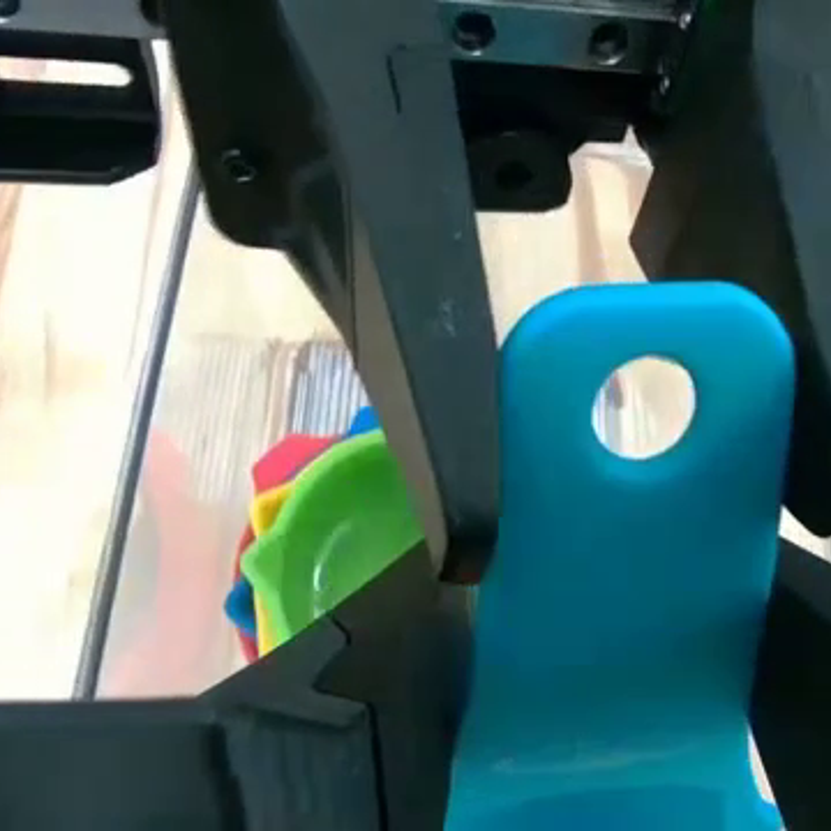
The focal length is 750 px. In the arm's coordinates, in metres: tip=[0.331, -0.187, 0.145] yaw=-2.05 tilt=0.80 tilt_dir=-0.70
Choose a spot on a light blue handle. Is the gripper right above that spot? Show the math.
Light blue handle: at (601, 746)
Where the gripper would land: (593, 553)
Gap right in the image ≈ -0.005 m
Gap up in the image ≈ -0.026 m
Image right, in the arm's axes = (cos(yaw), sin(yaw)) = (cos(-2.05), sin(-2.05)) = (-0.461, -0.887)
Image up, in the arm's axes = (-sin(yaw), cos(yaw)) = (0.887, -0.461)
Move = gap right × image right + gap up × image up = -0.005 × (-0.461, -0.887) + (-0.026) × (0.887, -0.461) = (-0.021, 0.016) m
Target = tip + move = (0.331, -0.187) + (-0.021, 0.016) = (0.310, -0.171) m
Distance to move = √((-0.021)² + 0.016²) = 0.026 m
Lined up (within 0.02 m)? 0.026 ≥ 0.02, so no
